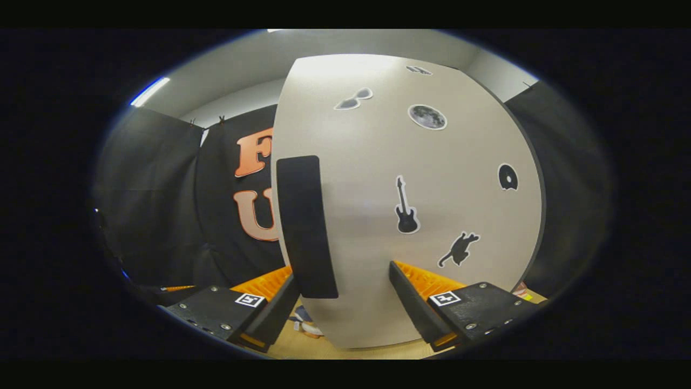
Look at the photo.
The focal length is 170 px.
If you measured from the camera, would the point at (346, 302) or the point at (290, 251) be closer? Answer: The point at (290, 251).
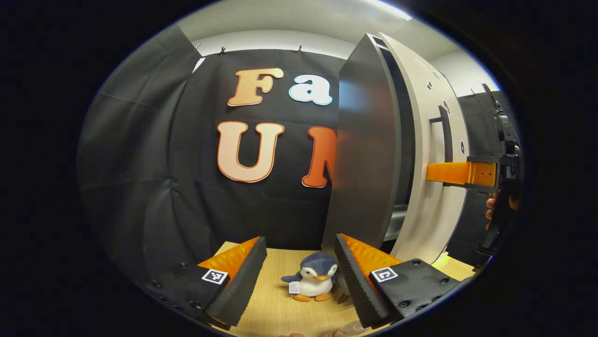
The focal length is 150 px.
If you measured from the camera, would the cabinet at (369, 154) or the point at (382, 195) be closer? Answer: The point at (382, 195).
